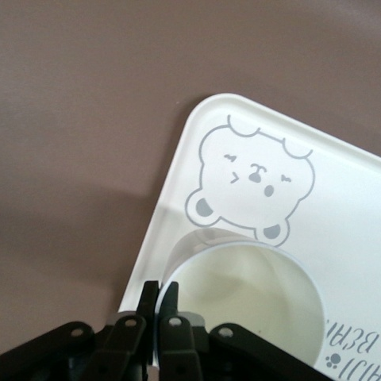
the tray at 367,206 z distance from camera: 10.8 inches
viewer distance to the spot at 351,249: 10.8 inches
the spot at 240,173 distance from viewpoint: 9.7 inches
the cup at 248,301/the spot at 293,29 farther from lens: The spot at 293,29
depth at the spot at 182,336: 4.3 inches
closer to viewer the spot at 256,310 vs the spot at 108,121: The spot at 256,310
